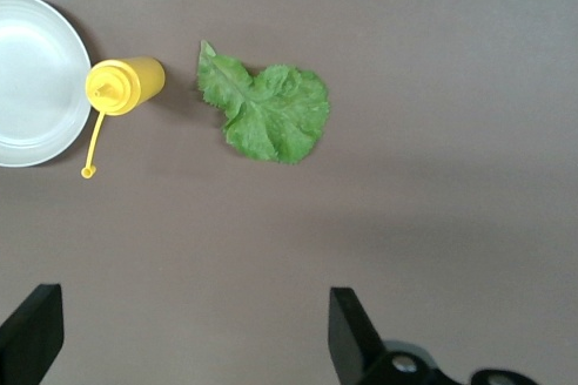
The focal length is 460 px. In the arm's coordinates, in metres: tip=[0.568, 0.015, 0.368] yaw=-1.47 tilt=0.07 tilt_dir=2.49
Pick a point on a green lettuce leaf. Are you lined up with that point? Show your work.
Green lettuce leaf: pixel (275, 109)
Spot straight below the gripper: (232, 133)
Gap right in the picture ≈ 0.049 m
Gap up in the picture ≈ 0.025 m
Picture right, in the arm's axes = (cos(yaw), sin(yaw)) = (cos(-1.47), sin(-1.47)) = (0.101, -0.995)
Picture up, in the arm's axes = (-sin(yaw), cos(yaw)) = (0.995, 0.101)
Move = gap right · picture right + gap up · picture up = 0.049 · (0.101, -0.995) + 0.025 · (0.995, 0.101) = (0.030, -0.046) m
Target = tip + move = (0.568, 0.015) + (0.030, -0.046) = (0.598, -0.031) m
Length of the move = √(0.030² + (-0.046)²) = 0.055 m
Lined up (within 0.02 m)? 0.055 ≥ 0.02, so no
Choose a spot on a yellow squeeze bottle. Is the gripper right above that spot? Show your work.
Yellow squeeze bottle: pixel (118, 83)
Spot straight below the gripper: (232, 133)
Gap right in the picture ≈ -0.088 m
Gap up in the picture ≈ 0.063 m
Picture right, in the arm's axes = (cos(yaw), sin(yaw)) = (cos(-1.47), sin(-1.47)) = (0.101, -0.995)
Picture up, in the arm's axes = (-sin(yaw), cos(yaw)) = (0.995, 0.101)
Move = gap right · picture right + gap up · picture up = -0.088 · (0.101, -0.995) + 0.063 · (0.995, 0.101) = (0.054, 0.094) m
Target = tip + move = (0.568, 0.015) + (0.054, 0.094) = (0.622, 0.109) m
Length of the move = √(0.054² + 0.094²) = 0.108 m
Lined up (within 0.02 m)? 0.108 ≥ 0.02, so no
